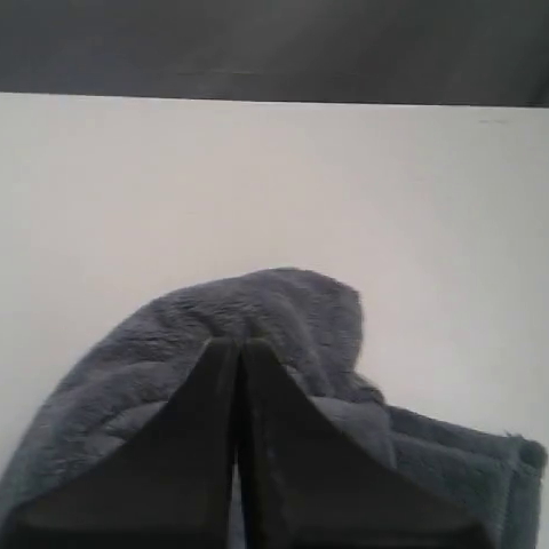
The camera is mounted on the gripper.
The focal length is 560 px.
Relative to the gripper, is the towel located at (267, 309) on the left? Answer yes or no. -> No.
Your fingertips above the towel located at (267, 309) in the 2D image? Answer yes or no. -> No.
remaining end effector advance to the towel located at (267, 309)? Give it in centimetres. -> 15.4cm.
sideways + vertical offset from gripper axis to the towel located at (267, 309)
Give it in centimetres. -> Right: 1.8cm / down: 5.3cm.
